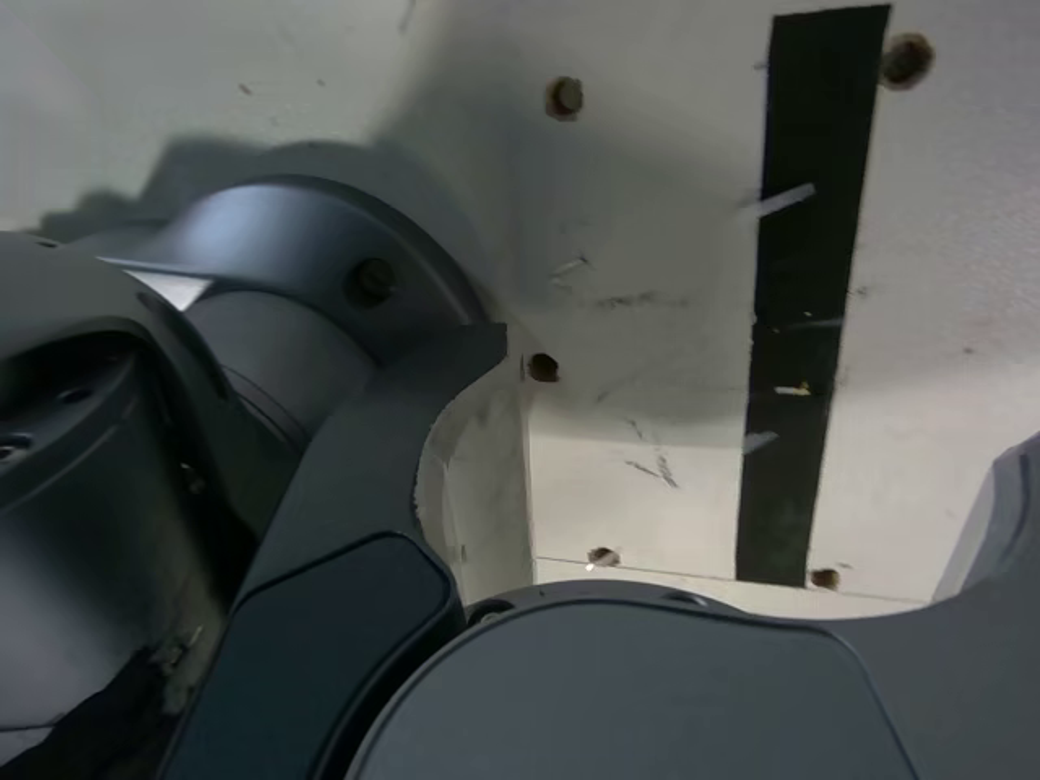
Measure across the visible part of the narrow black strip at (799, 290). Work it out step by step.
Physical size ≈ 2.0 cm
Edges: (756, 284), (847, 298)
Apparent size = √((847 - 756)² + (298 - 284)²) = 92 px
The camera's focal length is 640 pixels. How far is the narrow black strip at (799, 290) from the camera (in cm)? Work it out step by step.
Depth = focal length × physical size / apparent size = 640 × 2.0 / 92 = 13.9 cm
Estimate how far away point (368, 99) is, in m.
0.149
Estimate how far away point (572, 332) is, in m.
0.167
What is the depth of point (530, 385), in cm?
18.0
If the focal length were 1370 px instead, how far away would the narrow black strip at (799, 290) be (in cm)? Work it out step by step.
Depth = focal length × physical size / apparent size = 1370 × 2.0 / 92 = 29.8 cm
